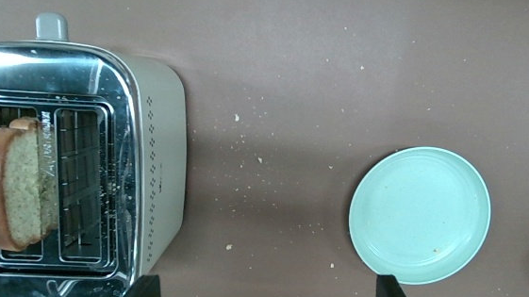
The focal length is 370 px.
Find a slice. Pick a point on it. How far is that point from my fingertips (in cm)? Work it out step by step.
Where the fingertips would meet: pixel (269, 282), depth ≈ 16.4 cm
Slice: pixel (22, 210), depth ≈ 29.2 cm
Ahead = object depth - fingertip depth = 29.2 - 16.4 = 12.8 cm
Right of the fingertips ≈ -20.8 cm
Down from the fingertips ≈ -0.9 cm
Total distance = √(ahead² + right² + down²) = √(12.8² + (-20.8)² + (-0.9)²) = 24.4 cm
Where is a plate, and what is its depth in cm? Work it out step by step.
Position in the image: (420, 206)
Edge pixels: (356, 247), (484, 183)
Size in pixels = √((484 - 356)² + (247 - 183)²) = 143 px
True size ≈ 19.9 cm
Depth = focal length × true size / size in pixels = 370 × 19.9 / 143 = 51.5 cm
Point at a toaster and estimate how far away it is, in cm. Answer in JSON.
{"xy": [107, 107], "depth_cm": 30.9}
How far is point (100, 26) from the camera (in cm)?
47.3
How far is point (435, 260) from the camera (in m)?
0.532
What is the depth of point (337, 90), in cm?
49.6
